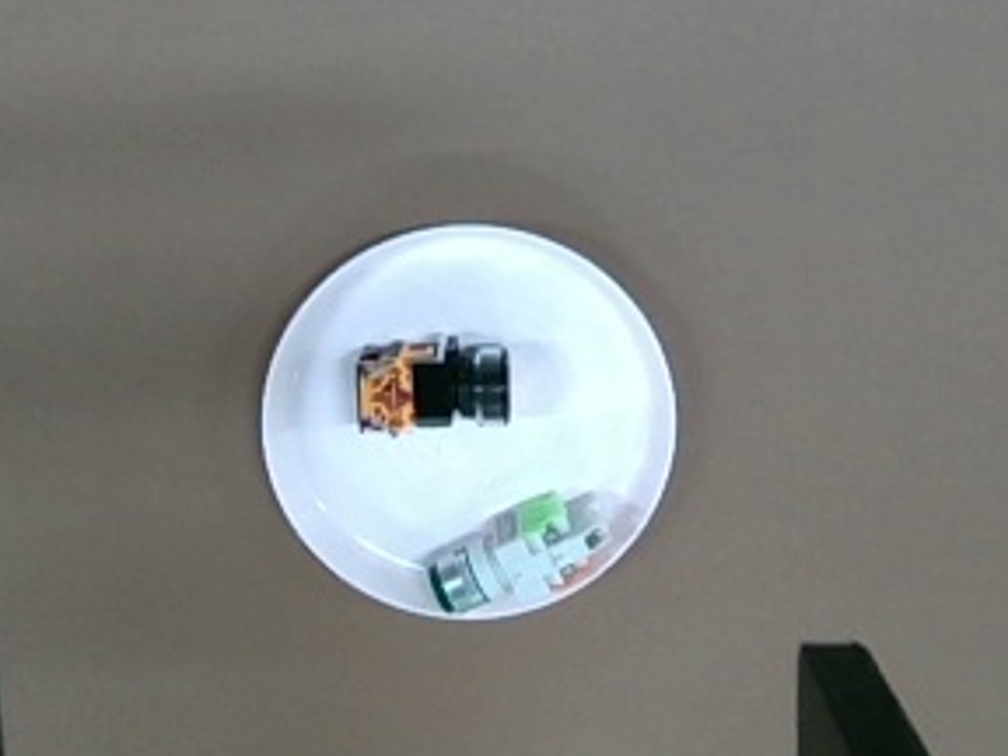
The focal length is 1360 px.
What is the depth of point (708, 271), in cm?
61.2
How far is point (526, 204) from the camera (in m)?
0.61
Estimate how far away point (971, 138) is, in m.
0.60
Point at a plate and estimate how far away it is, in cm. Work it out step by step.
Position in the image: (376, 498)
Opposite edges: (264, 421), (673, 421)
Size in the image = 673 - 264 = 409 px
Actual size ~ 18.4 cm
Depth = focal length * actual size / size in the image = 1360 * 18.4 / 409 = 61.2 cm
